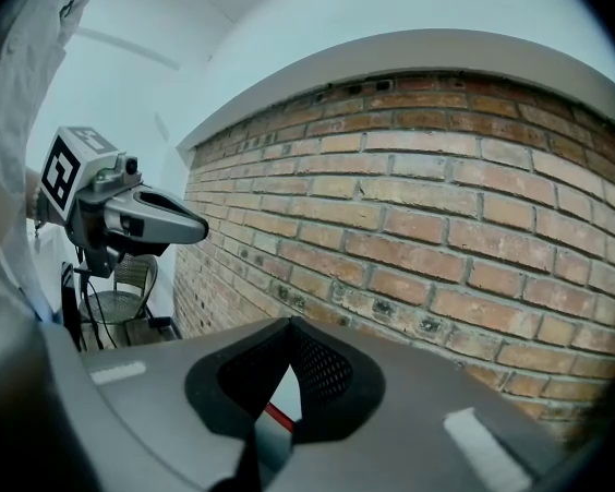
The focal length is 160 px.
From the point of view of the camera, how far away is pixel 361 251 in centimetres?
33.6

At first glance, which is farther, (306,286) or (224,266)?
(224,266)

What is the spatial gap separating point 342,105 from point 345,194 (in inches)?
10.42

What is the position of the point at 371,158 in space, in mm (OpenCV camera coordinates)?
(144, -190, 326)

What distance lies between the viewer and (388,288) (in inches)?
11.94

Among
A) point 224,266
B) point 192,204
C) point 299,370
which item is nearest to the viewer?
point 299,370

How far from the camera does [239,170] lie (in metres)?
0.591

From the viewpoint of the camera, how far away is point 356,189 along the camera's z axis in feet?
1.140

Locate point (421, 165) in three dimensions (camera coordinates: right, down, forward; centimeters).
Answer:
(22.8, -15.5, 27.2)

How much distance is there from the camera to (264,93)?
1.272ft

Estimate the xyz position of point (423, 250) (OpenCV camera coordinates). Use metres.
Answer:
(0.214, 0.010, 0.273)

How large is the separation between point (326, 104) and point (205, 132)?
26.88 inches

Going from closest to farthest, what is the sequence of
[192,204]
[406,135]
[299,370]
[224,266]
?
[299,370] → [406,135] → [224,266] → [192,204]

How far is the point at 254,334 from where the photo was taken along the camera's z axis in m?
0.083

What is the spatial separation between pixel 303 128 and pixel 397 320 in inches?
21.54

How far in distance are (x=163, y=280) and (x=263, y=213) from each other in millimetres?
1144

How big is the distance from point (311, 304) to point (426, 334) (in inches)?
10.05

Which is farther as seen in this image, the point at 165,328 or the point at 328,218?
the point at 165,328

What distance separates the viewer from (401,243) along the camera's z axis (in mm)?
295

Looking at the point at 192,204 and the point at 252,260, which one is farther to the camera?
the point at 192,204

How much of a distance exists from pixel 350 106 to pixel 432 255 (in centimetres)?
40.7

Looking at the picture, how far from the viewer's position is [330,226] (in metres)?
0.379

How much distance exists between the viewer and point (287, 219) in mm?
446
